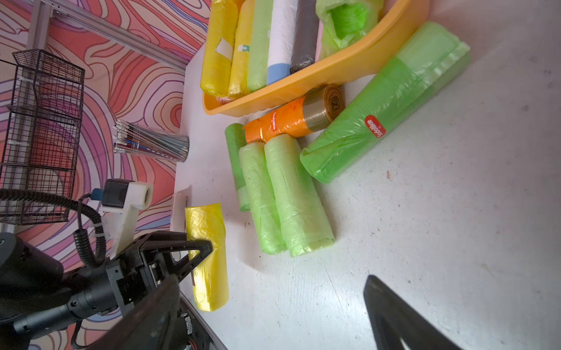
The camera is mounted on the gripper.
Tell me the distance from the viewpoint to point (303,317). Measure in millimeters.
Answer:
Looking through the camera, point (303,317) is about 251 millimeters away.
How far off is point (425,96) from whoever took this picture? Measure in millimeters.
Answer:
Point (425,96) is at a depth of 159 millimeters.
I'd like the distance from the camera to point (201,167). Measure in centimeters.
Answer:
Point (201,167) has a depth from the camera of 54.0 centimeters.
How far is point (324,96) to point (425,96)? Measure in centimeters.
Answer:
Point (324,96) and point (425,96) are 8.9 centimeters apart.
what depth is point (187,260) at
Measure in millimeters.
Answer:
Point (187,260) appears at a camera distance of 283 millimeters.
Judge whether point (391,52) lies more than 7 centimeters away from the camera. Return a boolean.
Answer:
True
